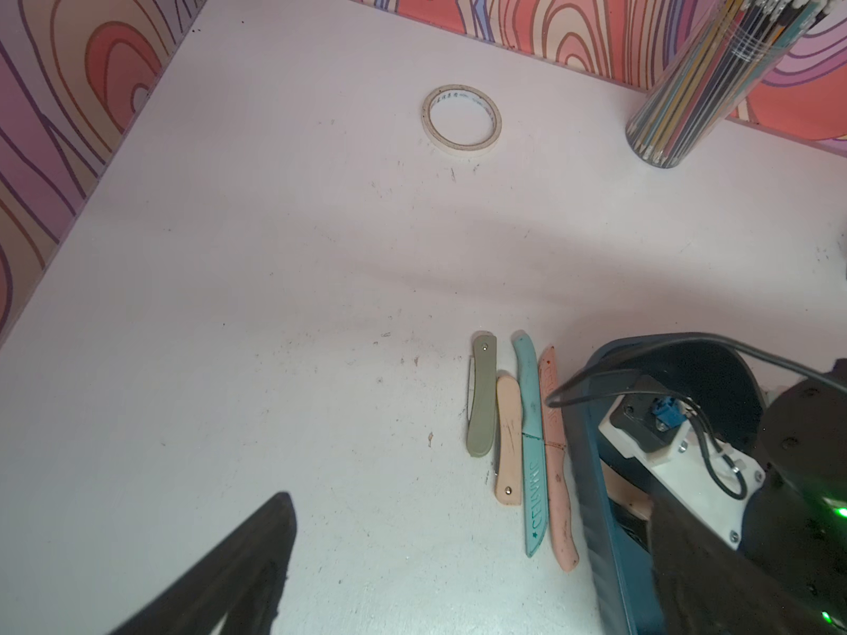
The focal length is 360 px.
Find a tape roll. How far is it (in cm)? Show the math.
Pixel: (452, 91)
Endpoints: (424, 102), (498, 138)
Apparent size = √((498 - 424)² + (138 - 102)²) = 82 px
True size ≈ 9.2 cm
Depth = focal length × true size / apparent size = 360 × 9.2 / 82 = 40.4 cm
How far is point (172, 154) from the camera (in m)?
0.331
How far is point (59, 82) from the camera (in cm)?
30.7
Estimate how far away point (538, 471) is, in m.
0.298
